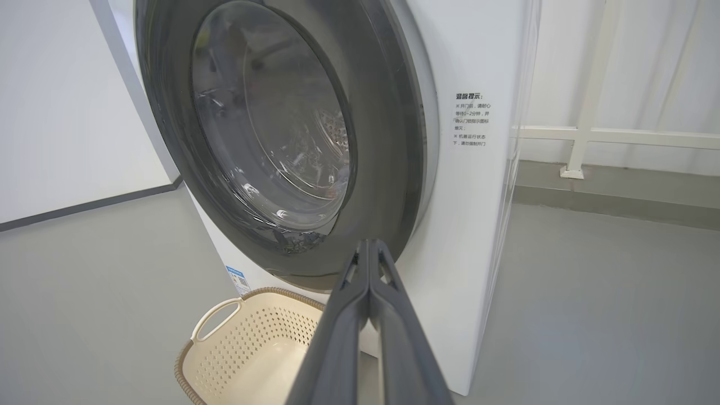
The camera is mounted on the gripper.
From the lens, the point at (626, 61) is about 750 mm away.
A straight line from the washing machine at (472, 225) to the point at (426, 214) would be 49 mm long.
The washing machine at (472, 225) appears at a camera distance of 283 mm.
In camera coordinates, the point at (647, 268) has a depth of 649 mm.
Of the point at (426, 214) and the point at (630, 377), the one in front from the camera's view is the point at (426, 214).
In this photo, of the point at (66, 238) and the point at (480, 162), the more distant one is the point at (66, 238).
